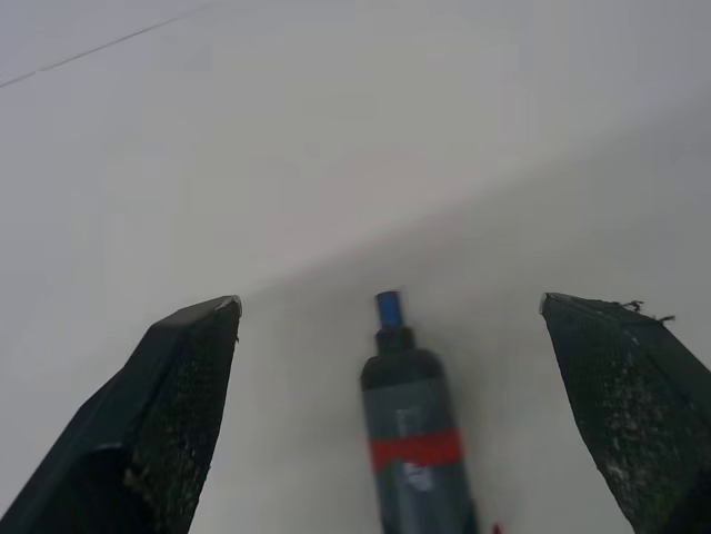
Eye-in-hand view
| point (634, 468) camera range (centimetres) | 6.9 |
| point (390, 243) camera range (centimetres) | 20.0 |
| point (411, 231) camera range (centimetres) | 20.0 |
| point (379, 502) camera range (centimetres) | 15.4 |
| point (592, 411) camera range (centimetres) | 8.1 |
